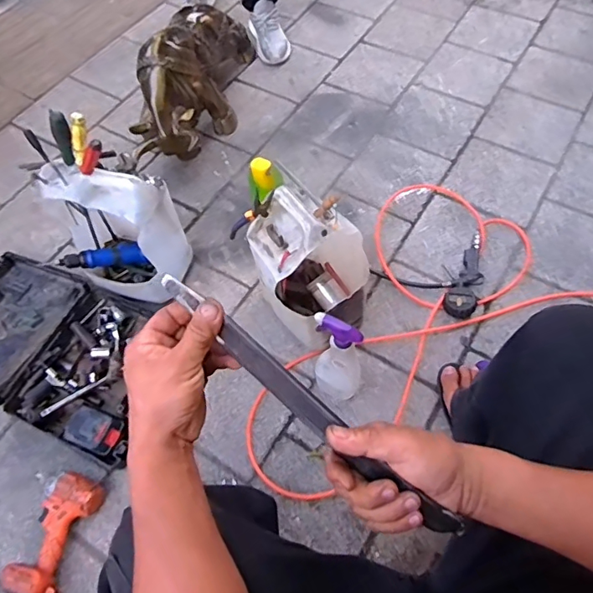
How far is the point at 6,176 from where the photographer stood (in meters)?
1.410

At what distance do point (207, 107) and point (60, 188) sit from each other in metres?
0.577

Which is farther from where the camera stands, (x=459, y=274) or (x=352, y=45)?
(x=352, y=45)

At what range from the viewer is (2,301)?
120.4 cm

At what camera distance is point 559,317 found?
1.993 feet

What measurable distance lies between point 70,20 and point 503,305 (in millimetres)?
1794

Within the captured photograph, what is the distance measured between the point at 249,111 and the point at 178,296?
1.190 metres

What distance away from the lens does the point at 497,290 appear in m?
1.169

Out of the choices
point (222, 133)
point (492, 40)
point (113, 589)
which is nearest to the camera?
point (113, 589)

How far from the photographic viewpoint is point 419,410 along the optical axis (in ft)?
3.463

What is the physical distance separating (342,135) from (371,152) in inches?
4.30

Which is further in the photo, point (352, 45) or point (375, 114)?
point (352, 45)

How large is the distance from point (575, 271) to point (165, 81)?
1082 millimetres

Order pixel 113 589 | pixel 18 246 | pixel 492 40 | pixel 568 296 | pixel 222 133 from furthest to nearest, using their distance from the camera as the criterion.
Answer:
pixel 492 40
pixel 222 133
pixel 18 246
pixel 568 296
pixel 113 589

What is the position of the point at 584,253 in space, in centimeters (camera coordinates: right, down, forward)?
(70.2, -10.5, 121.9)

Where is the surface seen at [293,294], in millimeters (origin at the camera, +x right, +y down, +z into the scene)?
(-7, -5, 1141)

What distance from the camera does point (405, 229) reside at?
4.178 feet

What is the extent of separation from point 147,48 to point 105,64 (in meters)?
0.501

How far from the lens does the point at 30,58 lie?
1.708 meters

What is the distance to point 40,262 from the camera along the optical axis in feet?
4.072

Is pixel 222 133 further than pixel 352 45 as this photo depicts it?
No

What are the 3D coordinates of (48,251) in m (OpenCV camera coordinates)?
(-0.637, -0.115, 1.286)

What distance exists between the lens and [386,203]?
130.0cm
